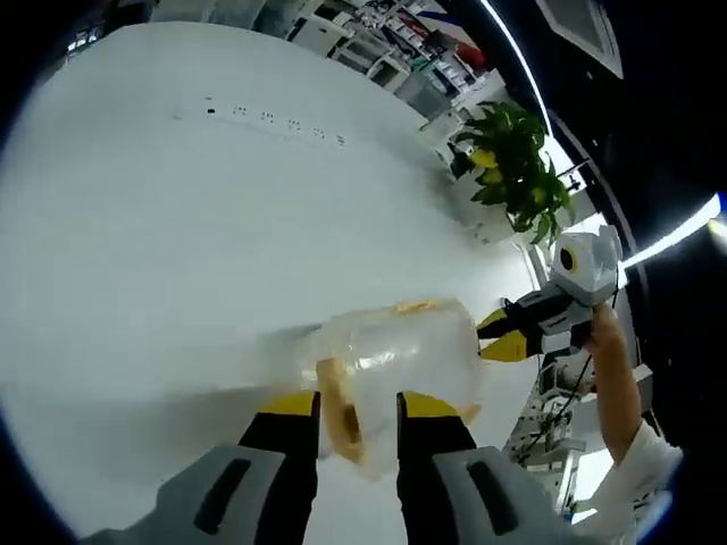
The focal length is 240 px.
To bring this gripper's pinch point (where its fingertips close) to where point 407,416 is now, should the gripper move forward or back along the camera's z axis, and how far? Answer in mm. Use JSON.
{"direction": "back", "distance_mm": 36}

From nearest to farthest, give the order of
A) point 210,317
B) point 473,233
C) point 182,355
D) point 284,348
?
point 182,355
point 210,317
point 284,348
point 473,233

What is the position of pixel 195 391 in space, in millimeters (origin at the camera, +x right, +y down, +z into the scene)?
(-110, 74, 123)

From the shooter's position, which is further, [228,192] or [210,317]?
[228,192]

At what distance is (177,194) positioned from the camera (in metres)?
0.157

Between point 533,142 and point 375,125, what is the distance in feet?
1.190

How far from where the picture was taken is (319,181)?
0.275 meters

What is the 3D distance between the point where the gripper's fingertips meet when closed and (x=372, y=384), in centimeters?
10.5

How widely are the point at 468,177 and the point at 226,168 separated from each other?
0.543m

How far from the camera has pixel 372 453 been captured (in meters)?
0.184

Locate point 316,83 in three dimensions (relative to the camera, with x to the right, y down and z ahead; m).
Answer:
(-0.095, -0.445, 0.397)

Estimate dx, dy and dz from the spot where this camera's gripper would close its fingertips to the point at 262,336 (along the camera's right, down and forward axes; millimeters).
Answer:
(-71, -8, 47)

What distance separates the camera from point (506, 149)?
377 mm

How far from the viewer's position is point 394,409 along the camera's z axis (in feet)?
0.722

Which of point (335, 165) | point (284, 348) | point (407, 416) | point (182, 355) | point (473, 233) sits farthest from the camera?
point (473, 233)

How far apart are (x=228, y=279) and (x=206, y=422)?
110mm

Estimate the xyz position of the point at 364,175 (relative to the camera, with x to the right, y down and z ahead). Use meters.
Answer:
(0.008, -0.162, 0.343)

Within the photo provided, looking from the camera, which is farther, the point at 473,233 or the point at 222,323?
the point at 473,233

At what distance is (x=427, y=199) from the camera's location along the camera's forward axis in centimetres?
46.4

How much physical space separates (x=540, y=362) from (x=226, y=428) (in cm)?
102.7

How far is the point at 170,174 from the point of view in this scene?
0.508ft

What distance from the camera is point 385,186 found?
1.218 feet

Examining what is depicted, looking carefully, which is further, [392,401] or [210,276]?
[392,401]

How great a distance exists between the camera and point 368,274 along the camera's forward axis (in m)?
0.269

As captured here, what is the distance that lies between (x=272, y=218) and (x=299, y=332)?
0.109m

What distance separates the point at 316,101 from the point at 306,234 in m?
0.319

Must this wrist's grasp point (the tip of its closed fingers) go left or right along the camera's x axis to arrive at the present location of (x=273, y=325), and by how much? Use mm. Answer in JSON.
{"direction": "left", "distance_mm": 65}
